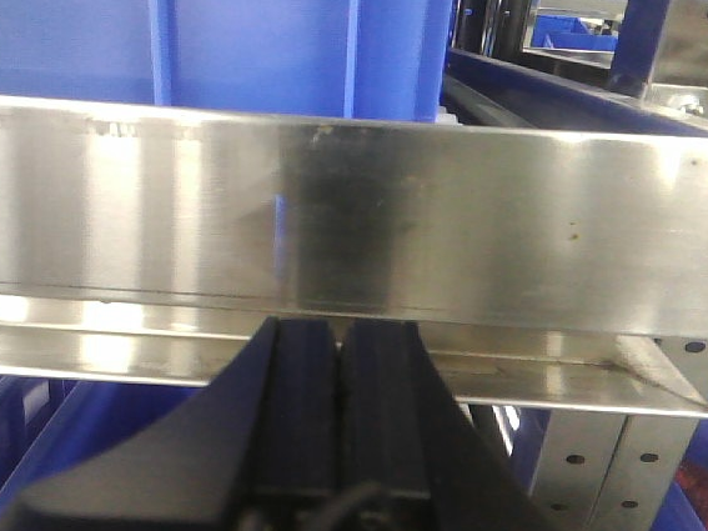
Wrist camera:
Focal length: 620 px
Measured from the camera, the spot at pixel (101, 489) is 0.061 m away.
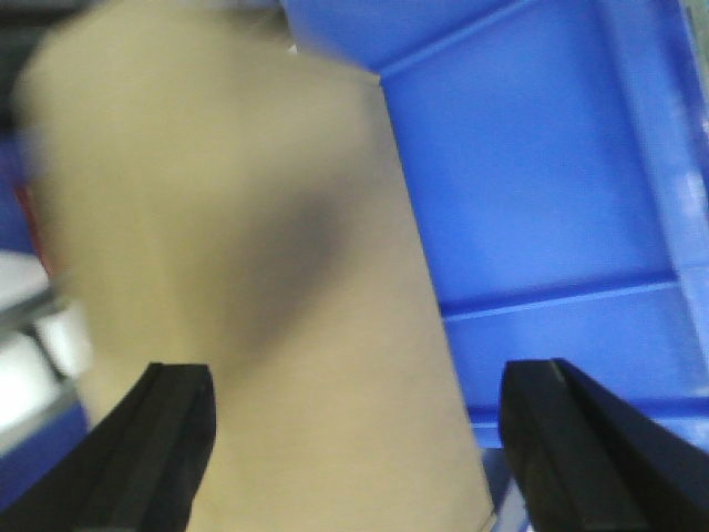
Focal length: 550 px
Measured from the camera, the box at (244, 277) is 0.207 m away.
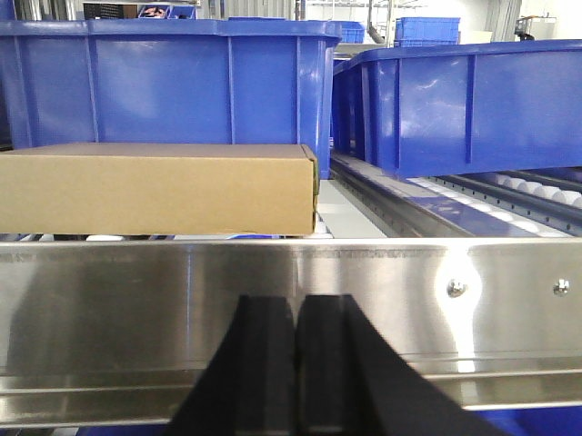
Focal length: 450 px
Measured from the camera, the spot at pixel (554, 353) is 0.254 m away.
